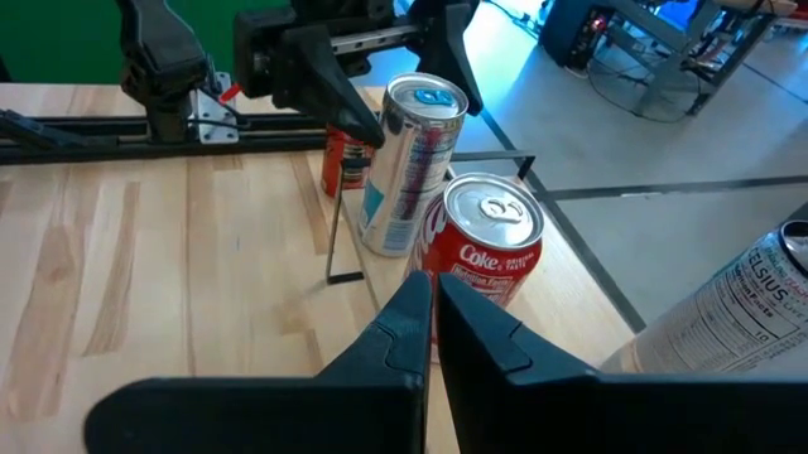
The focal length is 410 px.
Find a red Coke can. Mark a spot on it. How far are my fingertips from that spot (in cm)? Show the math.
Where the fingertips would meet: at (441, 293), depth ≈ 10.9 cm
Red Coke can: at (491, 240), depth ≈ 19.8 cm
Ahead = object depth − fingertip depth = 19.8 − 10.9 = 8.9 cm
Right of the fingertips ≈ 3.3 cm
Down from the fingertips ≈ -1.0 cm
Distance = √(ahead² + right² + down²) = √(8.9² + 3.3² + (-1.0)²) = 9.5 cm
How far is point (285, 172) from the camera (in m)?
0.599
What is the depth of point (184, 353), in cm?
39.4
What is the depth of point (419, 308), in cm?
8.1
